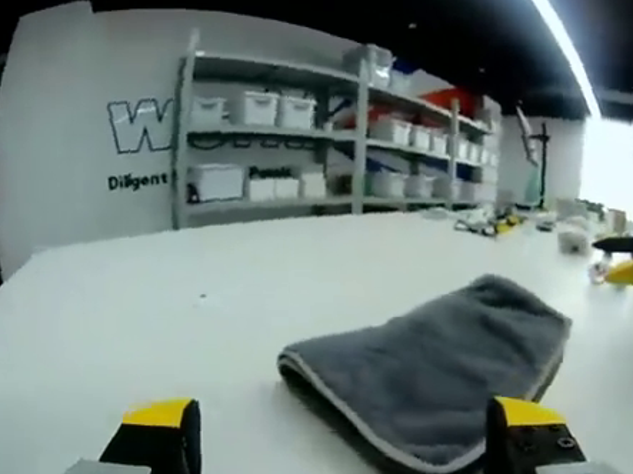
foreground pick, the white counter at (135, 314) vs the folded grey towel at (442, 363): the folded grey towel
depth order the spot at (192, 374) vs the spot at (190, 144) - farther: the spot at (190, 144)
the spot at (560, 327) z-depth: 26.2 cm
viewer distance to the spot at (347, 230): 95.7 cm
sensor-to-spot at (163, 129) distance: 224.5 cm
